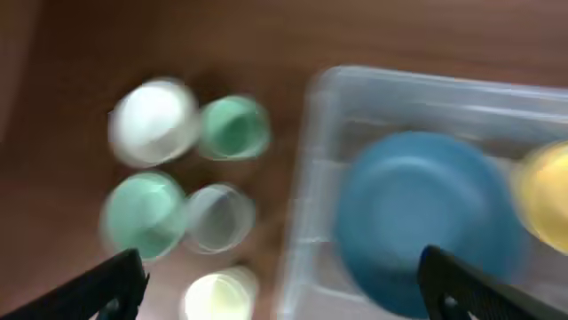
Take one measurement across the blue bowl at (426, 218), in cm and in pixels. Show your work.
Real size ≈ 19.8 cm
Edges: (342, 260), (502, 176)
Apparent size = sqrt((502 - 342)^2 + (260 - 176)^2) = 181 px
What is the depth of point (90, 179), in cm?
47.5
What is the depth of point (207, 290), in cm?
35.4
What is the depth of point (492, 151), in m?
0.38
